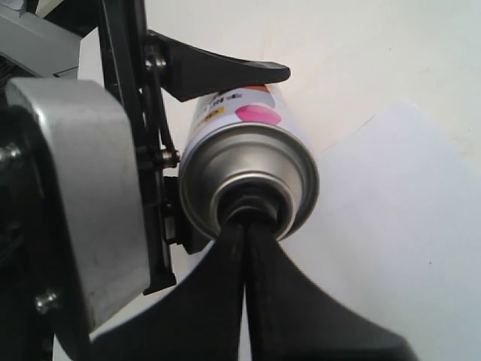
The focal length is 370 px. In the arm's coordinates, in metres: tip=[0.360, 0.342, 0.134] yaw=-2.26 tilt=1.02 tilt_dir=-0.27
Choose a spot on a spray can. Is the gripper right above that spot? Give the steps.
Spray can: pixel (255, 154)
Spot straight below the gripper: (369, 326)
Gap right in the image ≈ 0.007 m, ignoring height (the point only appears left of the landing spot because of the viewpoint)
Gap up in the image ≈ 0.040 m
Image right, in the arm's axes = (cos(yaw), sin(yaw)) = (cos(-2.26), sin(-2.26)) = (-0.636, -0.772)
Image up, in the arm's axes = (-sin(yaw), cos(yaw)) = (0.772, -0.636)
Move = gap right × image right + gap up × image up = 0.007 × (-0.636, -0.772) + 0.040 × (0.772, -0.636) = (0.026, -0.031) m
Target = tip + move = (0.360, 0.342) + (0.026, -0.031) = (0.386, 0.311) m
Length of the move = √(0.026² + (-0.031)²) = 0.040 m
Lined up (within 0.02 m)? 0.040 ≥ 0.02, so no
